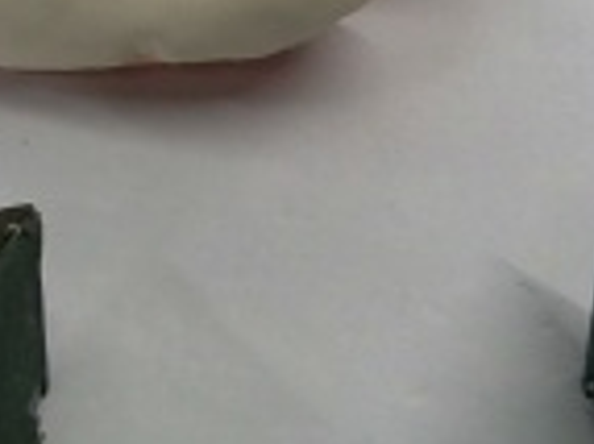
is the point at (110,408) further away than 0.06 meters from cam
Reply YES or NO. YES
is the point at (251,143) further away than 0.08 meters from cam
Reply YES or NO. YES
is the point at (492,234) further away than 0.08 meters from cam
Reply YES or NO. YES
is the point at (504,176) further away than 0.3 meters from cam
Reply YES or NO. NO
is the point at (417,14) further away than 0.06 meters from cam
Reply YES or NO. YES
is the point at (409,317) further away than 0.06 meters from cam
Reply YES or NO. YES
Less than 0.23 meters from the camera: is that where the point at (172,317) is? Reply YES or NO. YES
